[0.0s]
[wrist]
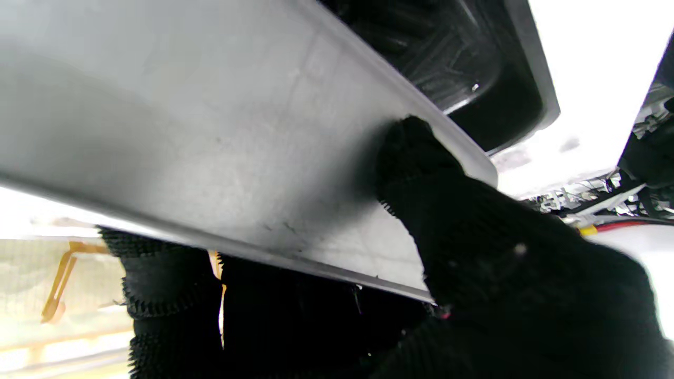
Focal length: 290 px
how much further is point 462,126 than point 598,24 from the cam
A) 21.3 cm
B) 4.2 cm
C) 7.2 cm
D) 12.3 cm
C) 7.2 cm

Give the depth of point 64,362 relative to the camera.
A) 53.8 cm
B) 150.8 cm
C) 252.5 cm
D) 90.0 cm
A) 53.8 cm

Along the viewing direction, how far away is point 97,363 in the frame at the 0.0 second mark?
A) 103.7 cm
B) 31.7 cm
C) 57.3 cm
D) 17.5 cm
C) 57.3 cm

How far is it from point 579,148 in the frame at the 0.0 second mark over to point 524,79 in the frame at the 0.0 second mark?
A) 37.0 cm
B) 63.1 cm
A) 37.0 cm

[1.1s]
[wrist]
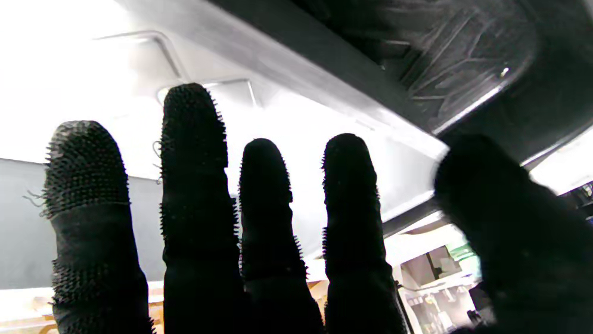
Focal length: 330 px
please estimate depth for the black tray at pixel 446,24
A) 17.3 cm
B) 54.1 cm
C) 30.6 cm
A) 17.3 cm

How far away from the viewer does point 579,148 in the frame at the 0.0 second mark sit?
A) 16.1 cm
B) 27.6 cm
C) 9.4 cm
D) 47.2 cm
D) 47.2 cm

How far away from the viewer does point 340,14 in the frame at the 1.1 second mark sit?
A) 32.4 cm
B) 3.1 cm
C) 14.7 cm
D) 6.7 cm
C) 14.7 cm

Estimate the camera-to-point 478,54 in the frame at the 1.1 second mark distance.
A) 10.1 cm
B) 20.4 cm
B) 20.4 cm

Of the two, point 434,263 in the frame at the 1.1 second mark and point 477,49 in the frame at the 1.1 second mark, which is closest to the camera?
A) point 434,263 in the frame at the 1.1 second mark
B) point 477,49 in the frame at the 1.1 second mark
B) point 477,49 in the frame at the 1.1 second mark

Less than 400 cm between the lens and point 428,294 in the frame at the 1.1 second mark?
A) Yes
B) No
A) Yes

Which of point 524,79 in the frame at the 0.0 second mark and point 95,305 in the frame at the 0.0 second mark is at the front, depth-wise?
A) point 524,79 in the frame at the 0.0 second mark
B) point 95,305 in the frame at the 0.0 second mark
A) point 524,79 in the frame at the 0.0 second mark

